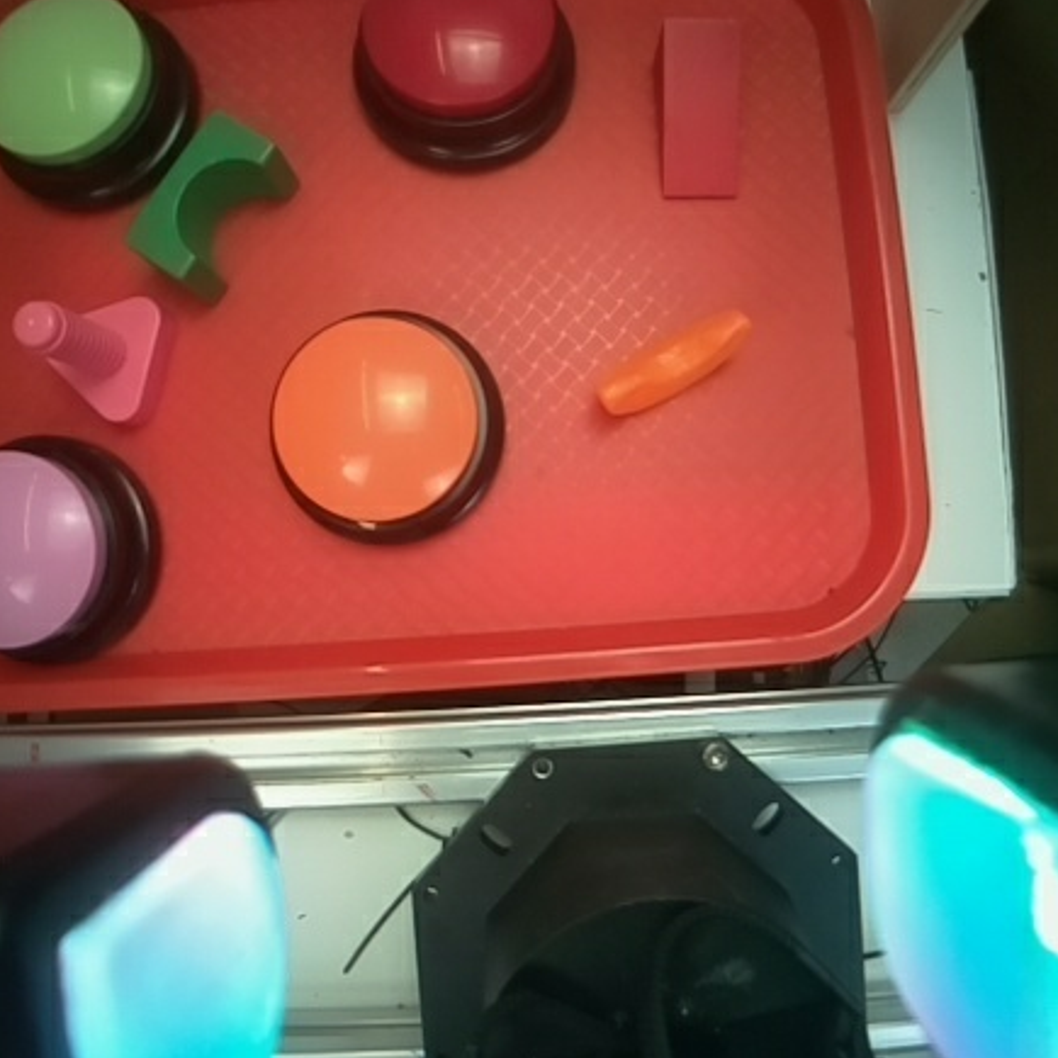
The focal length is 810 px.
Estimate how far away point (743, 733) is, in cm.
30.7
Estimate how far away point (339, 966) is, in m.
0.302
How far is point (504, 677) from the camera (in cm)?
30.0
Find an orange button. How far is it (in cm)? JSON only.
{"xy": [380, 421], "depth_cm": 28.2}
